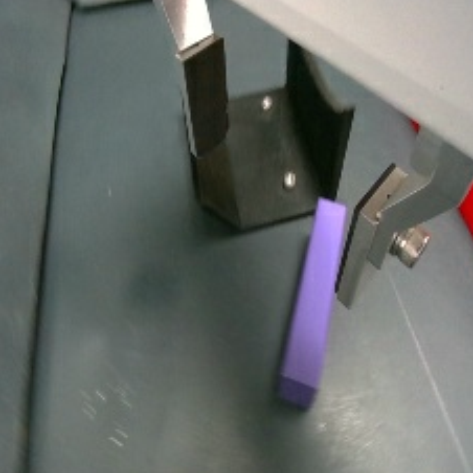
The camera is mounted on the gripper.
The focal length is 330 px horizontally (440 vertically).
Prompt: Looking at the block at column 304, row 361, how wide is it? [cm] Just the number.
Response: 2.1

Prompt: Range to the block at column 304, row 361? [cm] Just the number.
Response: 18.1

